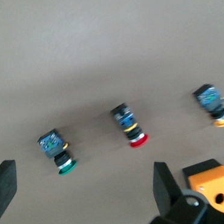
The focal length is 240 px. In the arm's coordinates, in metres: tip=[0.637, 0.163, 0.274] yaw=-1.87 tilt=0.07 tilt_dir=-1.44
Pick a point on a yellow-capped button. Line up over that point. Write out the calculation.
Yellow-capped button: at (215, 105)
Going straight down, the gripper lands at: (86, 101)
Offset right in the picture ≈ 0.239 m
Offset up in the picture ≈ -0.009 m
Picture right, in the arm's axes = (cos(yaw), sin(yaw)) = (cos(-1.87), sin(-1.87)) = (-0.295, -0.956)
Picture up, in the arm's axes = (-sin(yaw), cos(yaw)) = (0.956, -0.295)
Move = offset right · picture right + offset up · picture up = 0.239 · (-0.295, -0.956) + (-0.009) · (0.956, -0.295) = (-0.079, -0.226) m
Goal = tip + move = (0.637, 0.163) + (-0.079, -0.226) = (0.558, -0.063) m
Distance to move = √((-0.079)² + (-0.226)²) = 0.239 m
Lined up to begin with (within 0.02 m)? 0.239 ≥ 0.02, so no
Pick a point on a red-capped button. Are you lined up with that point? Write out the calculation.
Red-capped button: at (129, 127)
Going straight down, the gripper lands at: (86, 101)
Offset right in the picture ≈ 0.075 m
Offset up in the picture ≈ -0.043 m
Picture right, in the arm's axes = (cos(yaw), sin(yaw)) = (cos(-1.87), sin(-1.87)) = (-0.295, -0.956)
Picture up, in the arm's axes = (-sin(yaw), cos(yaw)) = (0.956, -0.295)
Move = offset right · picture right + offset up · picture up = 0.075 · (-0.295, -0.956) + (-0.043) · (0.956, -0.295) = (-0.063, -0.059) m
Goal = tip + move = (0.637, 0.163) + (-0.063, -0.059) = (0.574, 0.104) m
Distance to move = √((-0.063)² + (-0.059)²) = 0.086 m
Lined up (within 0.02 m)? 0.086 ≥ 0.02, so no
